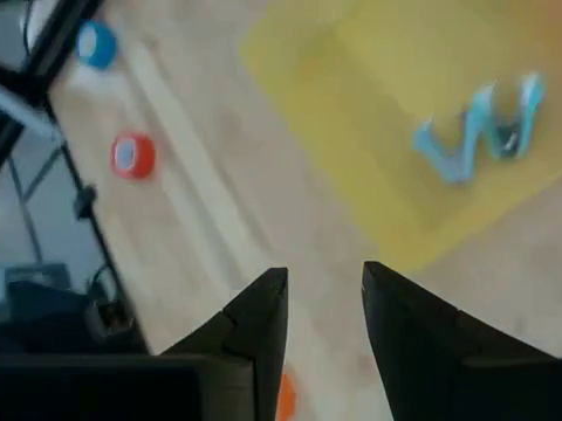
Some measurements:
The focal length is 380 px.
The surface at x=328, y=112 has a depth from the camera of 370mm.
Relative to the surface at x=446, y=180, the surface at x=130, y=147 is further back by 185mm.
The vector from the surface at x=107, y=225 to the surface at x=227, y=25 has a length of 323mm.
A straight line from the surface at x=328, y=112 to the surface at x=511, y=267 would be 208mm long.
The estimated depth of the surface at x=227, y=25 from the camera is 444mm.
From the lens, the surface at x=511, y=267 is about 281mm away.
